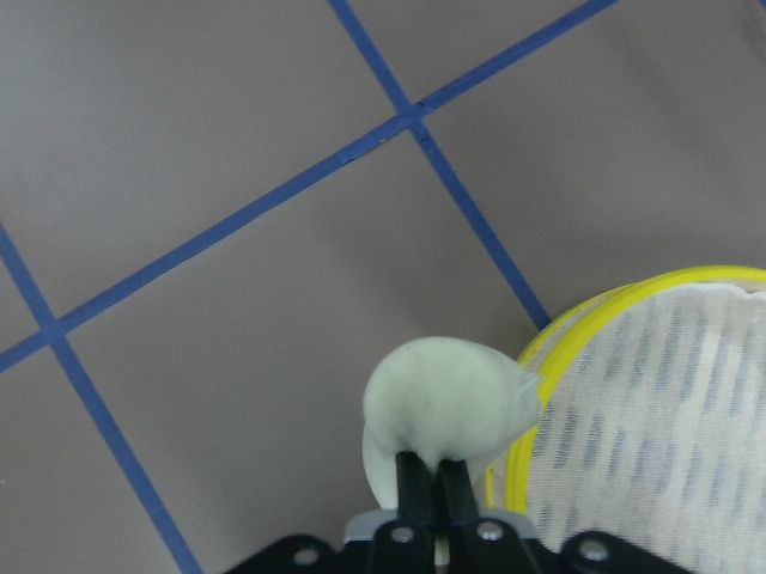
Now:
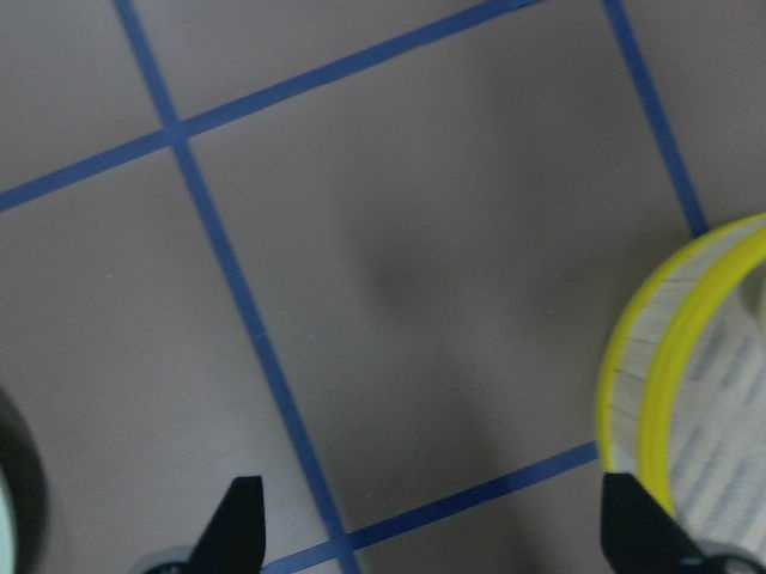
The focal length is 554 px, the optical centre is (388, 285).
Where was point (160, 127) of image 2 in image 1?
[37, 329]
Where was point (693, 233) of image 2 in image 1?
[538, 326]
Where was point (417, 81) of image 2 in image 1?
[267, 242]
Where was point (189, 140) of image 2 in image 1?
[67, 335]
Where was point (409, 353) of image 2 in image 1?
[306, 494]
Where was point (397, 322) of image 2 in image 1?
[289, 466]
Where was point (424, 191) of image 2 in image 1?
[291, 338]
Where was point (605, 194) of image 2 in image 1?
[454, 307]
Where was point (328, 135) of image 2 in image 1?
[194, 305]
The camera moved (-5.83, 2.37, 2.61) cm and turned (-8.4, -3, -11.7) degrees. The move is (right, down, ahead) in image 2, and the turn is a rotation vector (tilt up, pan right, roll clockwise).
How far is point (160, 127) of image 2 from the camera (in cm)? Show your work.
Same point in image 1: (37, 329)
Lens distortion: small
Without the rotation = (37, 329) rotated by (8.4, 3, 11.7) degrees = (80, 180)
Shift in x = 80 - 160 = -80 px
Pixels from centre = 80 - 388 = -308 px
Depth = (focal length · move right - pixels from centre · move ahead) / shift = (554 · (-5.83) - (-308) · 2.61) / (-80) = (-3229.82 - (-803.88)) / (-80) = -2425.94 / (-80) = 30.3 cm
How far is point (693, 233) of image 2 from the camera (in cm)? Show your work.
Same point in image 1: (538, 326)
Lens distortion: small
Without the rotation = (538, 326) rotated by (8.4, 3, 11.7) degrees = (565, 278)
Shift in x = 565 - 693 = -128 px
Pixels from centre = 565 - 388 = 177 px
Depth = (focal length · move right - pixels from centre · move ahead) / shift = (554 · (-5.83) - 177 · 2.61) / (-128) = (-3229.82 - 461.97) / (-128) = -3691.79 / (-128) = 28.8 cm
